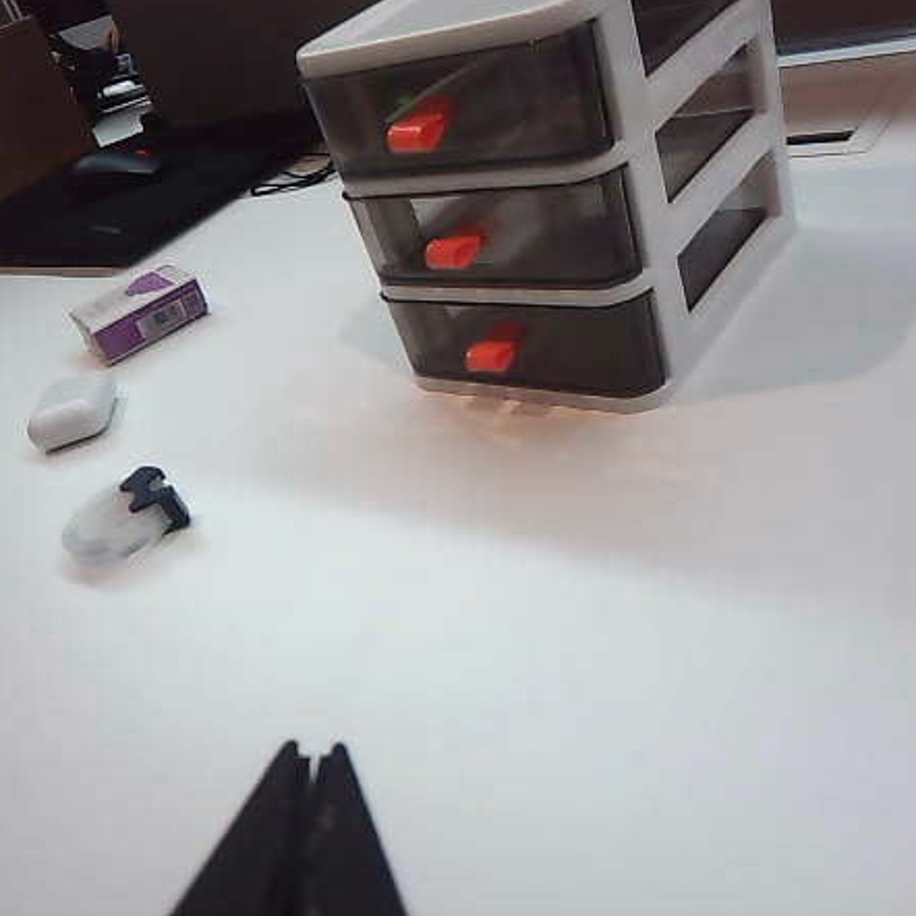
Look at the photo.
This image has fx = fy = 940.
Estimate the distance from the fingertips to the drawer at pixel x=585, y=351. About 30.1 cm.
